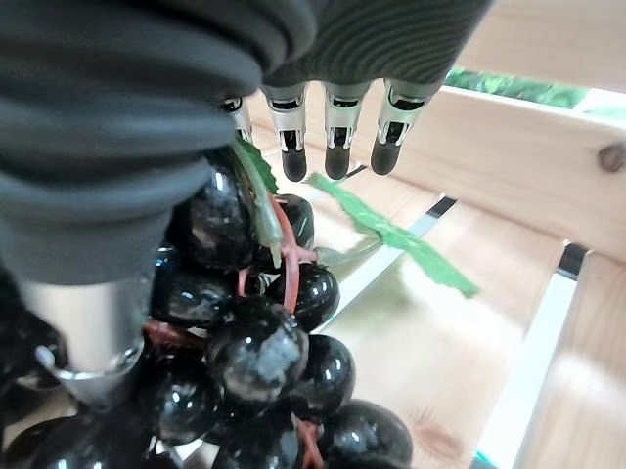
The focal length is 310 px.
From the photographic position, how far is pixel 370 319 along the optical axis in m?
0.190

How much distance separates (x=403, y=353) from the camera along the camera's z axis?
0.173 metres

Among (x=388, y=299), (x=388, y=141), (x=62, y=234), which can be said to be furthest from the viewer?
(x=388, y=299)

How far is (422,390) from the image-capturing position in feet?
0.517

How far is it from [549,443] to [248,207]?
171 mm

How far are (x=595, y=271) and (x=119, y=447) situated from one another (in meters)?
0.283

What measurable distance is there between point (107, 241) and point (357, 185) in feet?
0.899

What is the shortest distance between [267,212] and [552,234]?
0.248 metres

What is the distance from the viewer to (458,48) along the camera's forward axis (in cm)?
7.7

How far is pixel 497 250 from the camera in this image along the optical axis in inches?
9.04

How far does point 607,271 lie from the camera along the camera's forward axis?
20.9cm

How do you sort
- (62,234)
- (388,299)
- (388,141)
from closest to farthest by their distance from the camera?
(62,234), (388,141), (388,299)

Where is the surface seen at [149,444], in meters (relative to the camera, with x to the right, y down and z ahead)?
(-0.039, 0.050, 0.080)

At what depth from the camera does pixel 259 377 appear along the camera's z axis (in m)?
0.076

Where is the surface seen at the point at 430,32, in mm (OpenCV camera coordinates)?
(29, -48, 69)

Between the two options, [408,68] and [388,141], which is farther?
[388,141]

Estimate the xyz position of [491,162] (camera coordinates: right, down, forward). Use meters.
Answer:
(0.150, -0.067, 0.240)

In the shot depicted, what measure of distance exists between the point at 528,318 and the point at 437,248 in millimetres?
72

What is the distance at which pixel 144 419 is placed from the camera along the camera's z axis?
79 mm

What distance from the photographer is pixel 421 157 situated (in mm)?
279

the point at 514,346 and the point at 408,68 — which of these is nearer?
the point at 408,68

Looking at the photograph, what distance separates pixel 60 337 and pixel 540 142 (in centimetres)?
27.6

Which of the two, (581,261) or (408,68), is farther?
(581,261)
